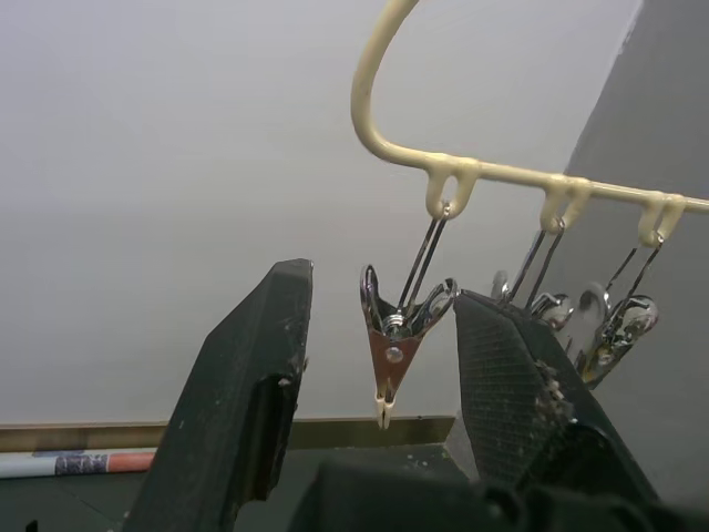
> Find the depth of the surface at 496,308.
Around 3.4 inches
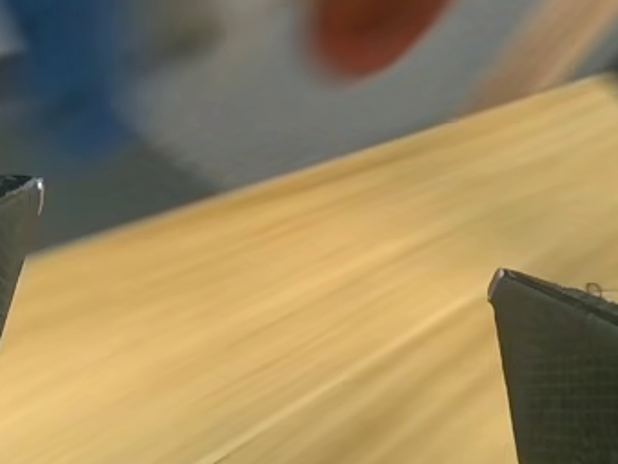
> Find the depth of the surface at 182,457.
Around 9.9 inches
